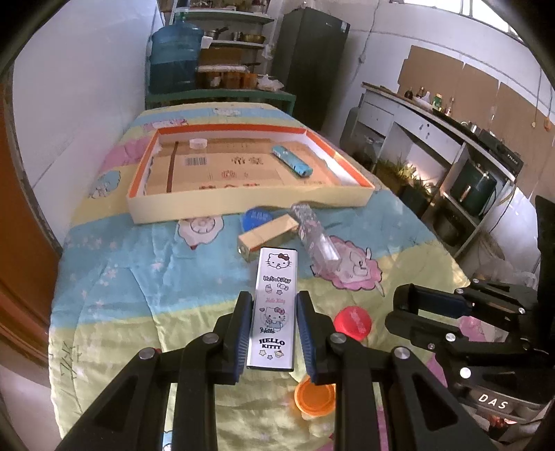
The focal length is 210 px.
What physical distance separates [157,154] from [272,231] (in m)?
0.238

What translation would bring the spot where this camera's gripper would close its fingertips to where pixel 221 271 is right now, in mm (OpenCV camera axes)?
(-44, -10, 41)

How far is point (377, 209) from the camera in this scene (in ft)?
0.954

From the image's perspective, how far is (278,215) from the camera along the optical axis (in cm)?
23.1

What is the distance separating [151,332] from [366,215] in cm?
27.8

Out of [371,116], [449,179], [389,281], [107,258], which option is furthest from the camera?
[371,116]

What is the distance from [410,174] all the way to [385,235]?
4.403 ft

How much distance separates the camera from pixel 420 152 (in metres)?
1.224

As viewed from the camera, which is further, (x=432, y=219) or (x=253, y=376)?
(x=432, y=219)

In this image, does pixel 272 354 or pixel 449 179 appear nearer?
pixel 272 354

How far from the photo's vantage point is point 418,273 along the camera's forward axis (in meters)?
0.213

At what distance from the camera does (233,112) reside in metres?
0.541

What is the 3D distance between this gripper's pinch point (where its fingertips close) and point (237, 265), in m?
0.060

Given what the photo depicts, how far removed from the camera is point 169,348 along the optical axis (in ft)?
0.391

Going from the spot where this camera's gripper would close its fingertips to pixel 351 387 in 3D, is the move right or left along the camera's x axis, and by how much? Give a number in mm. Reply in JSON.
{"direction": "right", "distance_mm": 25}

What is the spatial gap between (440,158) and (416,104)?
1.532 ft

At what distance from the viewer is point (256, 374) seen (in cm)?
12.2

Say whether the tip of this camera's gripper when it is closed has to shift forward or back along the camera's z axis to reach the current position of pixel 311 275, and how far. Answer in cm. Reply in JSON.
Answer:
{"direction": "forward", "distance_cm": 5.6}

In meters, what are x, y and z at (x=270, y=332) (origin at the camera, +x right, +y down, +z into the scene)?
(-0.002, 0.050, 0.110)

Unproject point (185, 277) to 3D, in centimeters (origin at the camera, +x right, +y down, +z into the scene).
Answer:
(-7.2, 2.9, 16.0)

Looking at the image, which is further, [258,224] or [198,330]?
[258,224]

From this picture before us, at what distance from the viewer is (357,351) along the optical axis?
6.9 centimetres

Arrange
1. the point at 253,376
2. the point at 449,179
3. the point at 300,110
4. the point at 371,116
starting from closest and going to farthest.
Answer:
the point at 253,376
the point at 449,179
the point at 371,116
the point at 300,110

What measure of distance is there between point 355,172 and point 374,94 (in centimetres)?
135.6

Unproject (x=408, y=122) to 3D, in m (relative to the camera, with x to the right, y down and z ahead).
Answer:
(0.825, -0.730, 0.971)

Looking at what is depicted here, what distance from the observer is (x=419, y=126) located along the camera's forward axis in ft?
2.966

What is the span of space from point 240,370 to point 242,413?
0.210 feet
